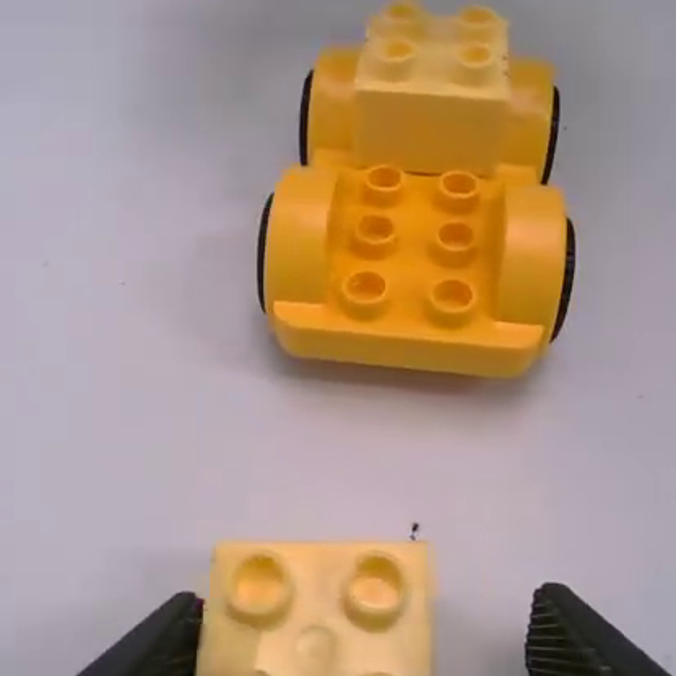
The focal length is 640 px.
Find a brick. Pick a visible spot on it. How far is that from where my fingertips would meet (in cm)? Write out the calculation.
Where the fingertips would meet: at (369, 626), depth ≈ 9.5 cm
Brick: at (314, 667), depth ≈ 8.4 cm
Forward = object depth - fingertip depth = 8.4 - 9.5 = -1.1 cm
Right of the fingertips ≈ -0.7 cm
Down from the fingertips ≈ 0.1 cm
Straight-line distance = √(forward² + right² + down²) = √((-1.1)² + (-0.7)² + 0.1²) = 1.3 cm
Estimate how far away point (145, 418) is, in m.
0.130
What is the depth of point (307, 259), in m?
0.119
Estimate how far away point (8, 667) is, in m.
0.103
